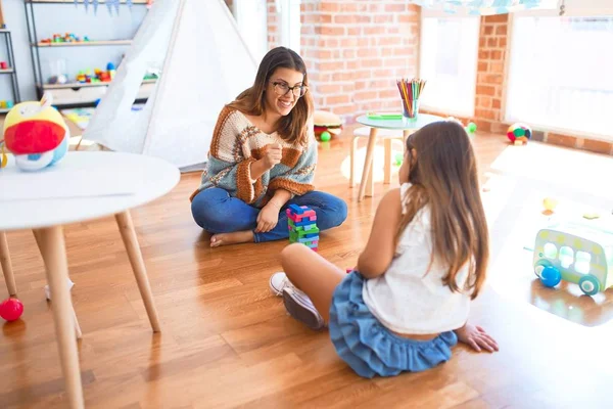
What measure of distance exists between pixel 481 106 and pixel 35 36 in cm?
342

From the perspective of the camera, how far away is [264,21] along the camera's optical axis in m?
4.50

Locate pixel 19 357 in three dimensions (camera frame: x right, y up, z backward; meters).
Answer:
(-0.62, -0.33, -1.26)

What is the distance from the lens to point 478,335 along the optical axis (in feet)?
4.26

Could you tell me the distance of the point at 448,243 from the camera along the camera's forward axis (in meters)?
1.08

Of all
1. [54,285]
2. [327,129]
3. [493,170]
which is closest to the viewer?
[54,285]

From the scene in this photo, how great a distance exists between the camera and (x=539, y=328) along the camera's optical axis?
1.37 meters

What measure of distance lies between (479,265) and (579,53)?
2627 mm

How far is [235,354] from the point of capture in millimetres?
1268

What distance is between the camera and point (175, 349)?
129cm

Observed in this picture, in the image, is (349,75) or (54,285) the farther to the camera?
(349,75)

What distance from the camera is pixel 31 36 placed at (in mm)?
4668

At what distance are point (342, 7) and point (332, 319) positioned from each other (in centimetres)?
302

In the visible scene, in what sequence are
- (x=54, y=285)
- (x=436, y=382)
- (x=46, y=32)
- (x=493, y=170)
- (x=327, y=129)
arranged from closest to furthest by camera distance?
(x=54, y=285)
(x=436, y=382)
(x=493, y=170)
(x=327, y=129)
(x=46, y=32)

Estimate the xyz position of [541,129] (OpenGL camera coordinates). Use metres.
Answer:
(1.41, 0.45, -3.48)

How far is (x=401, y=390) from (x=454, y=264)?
27 centimetres

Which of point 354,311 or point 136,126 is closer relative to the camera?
point 354,311

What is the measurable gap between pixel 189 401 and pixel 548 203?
166 centimetres

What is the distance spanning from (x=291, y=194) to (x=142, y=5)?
3732 mm

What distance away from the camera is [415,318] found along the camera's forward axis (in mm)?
1133

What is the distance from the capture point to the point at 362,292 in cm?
118

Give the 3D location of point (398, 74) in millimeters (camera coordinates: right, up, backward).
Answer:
(674, 950, -4250)

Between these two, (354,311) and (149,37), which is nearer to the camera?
(354,311)
